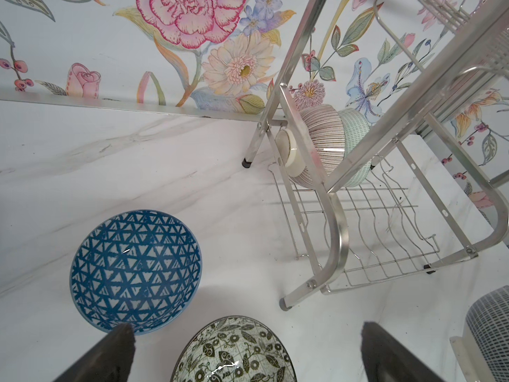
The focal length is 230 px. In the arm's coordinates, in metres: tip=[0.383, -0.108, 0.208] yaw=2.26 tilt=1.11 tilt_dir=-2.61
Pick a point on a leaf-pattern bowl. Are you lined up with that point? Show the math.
Leaf-pattern bowl: at (234, 374)
Going straight down, the gripper lands at: (194, 365)
Gap right in the image ≈ 0.043 m
Gap up in the image ≈ -0.007 m
Image right, in the arm's axes = (cos(yaw), sin(yaw)) = (cos(2.26), sin(2.26)) = (-0.636, 0.772)
Image up, in the arm's axes = (-sin(yaw), cos(yaw)) = (-0.772, -0.636)
Move = gap right × image right + gap up × image up = 0.043 × (-0.636, 0.772) + (-0.007) × (-0.772, -0.636) = (-0.022, 0.038) m
Target = tip + move = (0.383, -0.108) + (-0.022, 0.038) = (0.361, -0.070) m
Distance to move = √((-0.022)² + 0.038²) = 0.044 m
Lined up (within 0.02 m)? 0.044 ≥ 0.02, so no
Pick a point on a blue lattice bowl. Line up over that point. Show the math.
Blue lattice bowl: at (136, 268)
Going straight down, the gripper lands at: (194, 365)
Gap right in the image ≈ -0.077 m
Gap up in the image ≈ 0.089 m
Image right, in the arm's axes = (cos(yaw), sin(yaw)) = (cos(2.26), sin(2.26)) = (-0.636, 0.772)
Image up, in the arm's axes = (-sin(yaw), cos(yaw)) = (-0.772, -0.636)
Move = gap right × image right + gap up × image up = -0.077 × (-0.636, 0.772) + 0.089 × (-0.772, -0.636) = (-0.020, -0.116) m
Target = tip + move = (0.383, -0.108) + (-0.020, -0.116) = (0.363, -0.224) m
Distance to move = √((-0.020)² + (-0.116)²) = 0.118 m
Already lined up (within 0.02 m)? 0.118 ≥ 0.02, so no
